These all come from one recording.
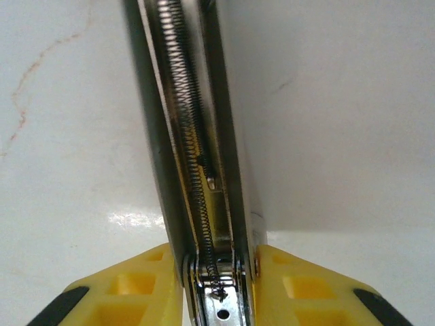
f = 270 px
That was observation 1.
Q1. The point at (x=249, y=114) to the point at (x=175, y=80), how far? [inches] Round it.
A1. 1 inch

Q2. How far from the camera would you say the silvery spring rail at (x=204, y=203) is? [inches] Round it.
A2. 3 inches

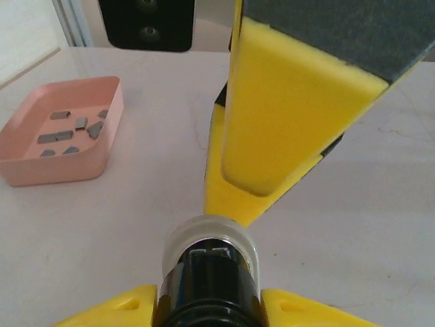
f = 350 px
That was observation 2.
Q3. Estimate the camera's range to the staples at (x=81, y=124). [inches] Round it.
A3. 19 inches

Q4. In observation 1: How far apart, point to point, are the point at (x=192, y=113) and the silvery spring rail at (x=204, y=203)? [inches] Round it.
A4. 1 inch

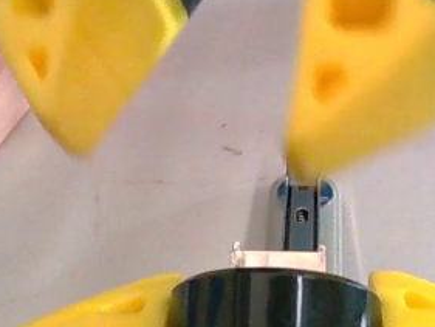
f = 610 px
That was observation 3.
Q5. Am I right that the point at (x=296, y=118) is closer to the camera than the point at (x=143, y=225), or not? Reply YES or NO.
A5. YES

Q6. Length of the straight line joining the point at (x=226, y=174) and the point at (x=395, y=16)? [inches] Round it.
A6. 10 inches

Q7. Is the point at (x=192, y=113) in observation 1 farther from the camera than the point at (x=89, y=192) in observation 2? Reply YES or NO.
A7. NO

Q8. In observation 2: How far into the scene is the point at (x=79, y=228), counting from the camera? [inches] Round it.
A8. 13 inches

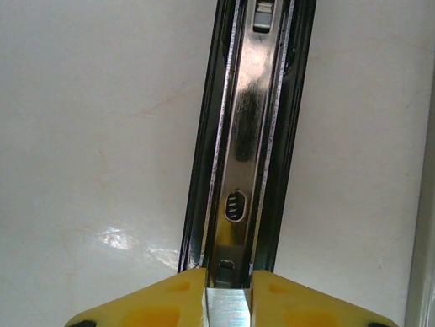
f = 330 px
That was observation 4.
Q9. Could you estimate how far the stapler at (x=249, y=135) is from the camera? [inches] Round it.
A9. 4 inches

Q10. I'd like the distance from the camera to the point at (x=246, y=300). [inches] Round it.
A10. 4 inches

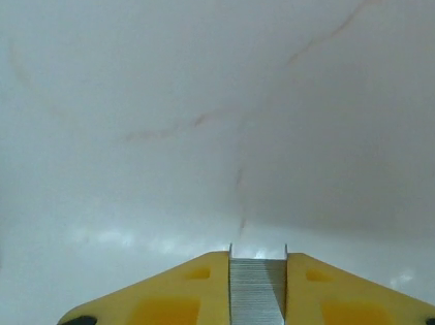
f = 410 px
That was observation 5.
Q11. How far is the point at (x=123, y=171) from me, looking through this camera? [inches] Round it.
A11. 5 inches

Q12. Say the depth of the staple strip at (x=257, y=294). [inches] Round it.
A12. 3 inches

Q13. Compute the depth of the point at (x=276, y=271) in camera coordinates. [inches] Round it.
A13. 3 inches

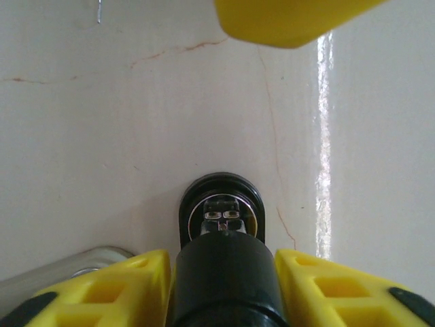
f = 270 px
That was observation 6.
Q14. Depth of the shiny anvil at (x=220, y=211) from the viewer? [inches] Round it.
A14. 4 inches

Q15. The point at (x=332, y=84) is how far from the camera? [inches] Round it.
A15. 4 inches

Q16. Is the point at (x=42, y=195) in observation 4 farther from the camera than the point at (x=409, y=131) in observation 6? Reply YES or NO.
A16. YES

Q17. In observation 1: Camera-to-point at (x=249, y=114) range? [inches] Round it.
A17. 3 inches

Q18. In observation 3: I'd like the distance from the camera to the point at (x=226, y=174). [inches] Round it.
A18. 13 inches

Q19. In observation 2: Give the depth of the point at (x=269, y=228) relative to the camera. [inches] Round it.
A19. 13 inches

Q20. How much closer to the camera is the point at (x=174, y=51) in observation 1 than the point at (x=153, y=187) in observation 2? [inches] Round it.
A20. 12 inches

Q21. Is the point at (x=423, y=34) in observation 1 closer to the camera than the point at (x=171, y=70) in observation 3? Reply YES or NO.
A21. YES

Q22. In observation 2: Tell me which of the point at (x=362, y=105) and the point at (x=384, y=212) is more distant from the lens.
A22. the point at (x=384, y=212)

